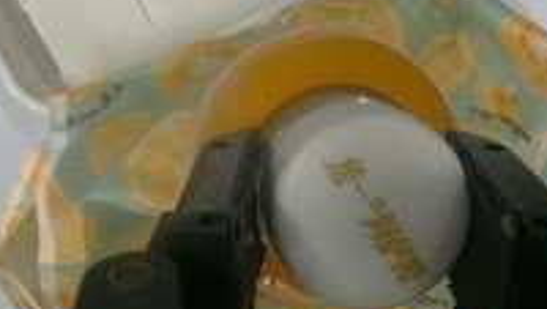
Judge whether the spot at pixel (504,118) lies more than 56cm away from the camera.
no
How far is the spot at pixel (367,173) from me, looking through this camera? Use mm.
roughly 91mm
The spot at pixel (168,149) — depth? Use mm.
roughly 236mm
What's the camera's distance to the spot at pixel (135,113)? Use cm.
roughly 25.1cm
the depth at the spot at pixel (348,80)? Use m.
roughly 0.132m
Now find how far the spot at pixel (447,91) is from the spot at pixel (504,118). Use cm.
roughly 3.0cm
